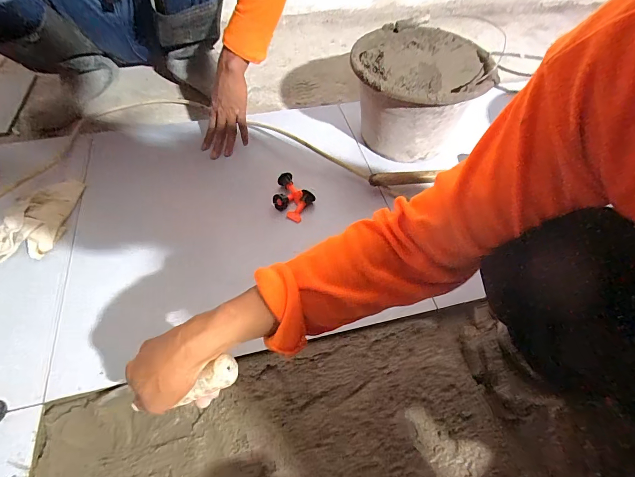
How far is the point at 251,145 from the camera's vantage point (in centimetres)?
80.3

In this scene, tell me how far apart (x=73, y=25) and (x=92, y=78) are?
0.450 ft

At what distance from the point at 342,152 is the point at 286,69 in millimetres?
382

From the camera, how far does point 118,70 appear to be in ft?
3.187

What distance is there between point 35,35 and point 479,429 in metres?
1.073

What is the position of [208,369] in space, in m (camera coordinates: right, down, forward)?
(-0.112, 0.133, 0.351)

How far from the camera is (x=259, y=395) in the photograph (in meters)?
0.502

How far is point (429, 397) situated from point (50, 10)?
38.91 inches

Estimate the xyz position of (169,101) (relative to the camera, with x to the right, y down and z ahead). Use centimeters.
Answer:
(-39.7, -37.0, 92.7)

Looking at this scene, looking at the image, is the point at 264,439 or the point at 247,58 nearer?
the point at 264,439

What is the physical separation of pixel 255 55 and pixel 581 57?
63.4 cm

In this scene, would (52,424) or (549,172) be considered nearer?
(549,172)

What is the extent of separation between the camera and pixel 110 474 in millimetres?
438

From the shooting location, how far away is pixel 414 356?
0.544 meters

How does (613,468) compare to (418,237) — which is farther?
(613,468)

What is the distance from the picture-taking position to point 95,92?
893 mm

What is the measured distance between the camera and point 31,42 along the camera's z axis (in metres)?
0.709

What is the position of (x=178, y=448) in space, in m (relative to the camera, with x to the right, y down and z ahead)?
(-0.187, 0.281, 0.463)

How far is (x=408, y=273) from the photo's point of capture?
1.098 feet

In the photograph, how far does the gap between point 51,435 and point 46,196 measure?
1.467 ft

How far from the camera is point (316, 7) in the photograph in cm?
116.3

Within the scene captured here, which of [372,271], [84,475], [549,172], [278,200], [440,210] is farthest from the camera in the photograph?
[278,200]

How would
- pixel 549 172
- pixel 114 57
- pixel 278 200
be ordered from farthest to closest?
1. pixel 114 57
2. pixel 278 200
3. pixel 549 172
